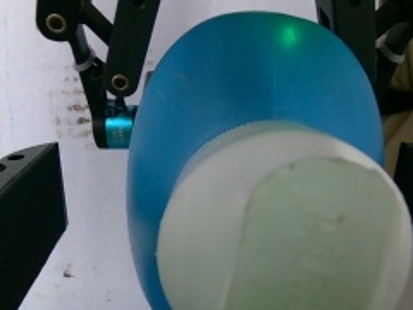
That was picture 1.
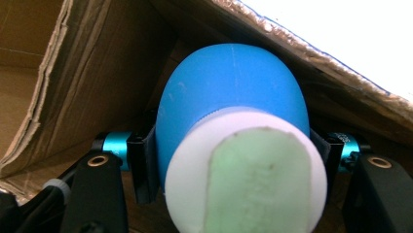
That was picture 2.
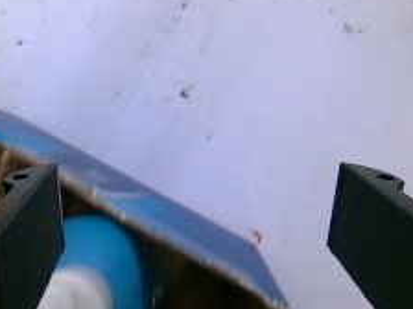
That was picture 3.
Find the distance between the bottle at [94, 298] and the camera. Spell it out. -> Fifteen centimetres.
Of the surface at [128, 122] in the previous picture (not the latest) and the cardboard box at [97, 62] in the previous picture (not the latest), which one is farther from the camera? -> The surface at [128, 122] in the previous picture (not the latest).
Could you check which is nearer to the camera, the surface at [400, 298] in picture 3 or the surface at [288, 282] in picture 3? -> The surface at [400, 298] in picture 3.
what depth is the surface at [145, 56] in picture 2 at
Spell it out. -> Fifteen centimetres.
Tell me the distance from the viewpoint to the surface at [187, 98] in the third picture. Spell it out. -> Thirty-five centimetres.
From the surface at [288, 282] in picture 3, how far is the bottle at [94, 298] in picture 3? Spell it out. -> Twenty-three centimetres.
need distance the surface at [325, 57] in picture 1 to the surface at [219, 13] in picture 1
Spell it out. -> Twenty-four centimetres.
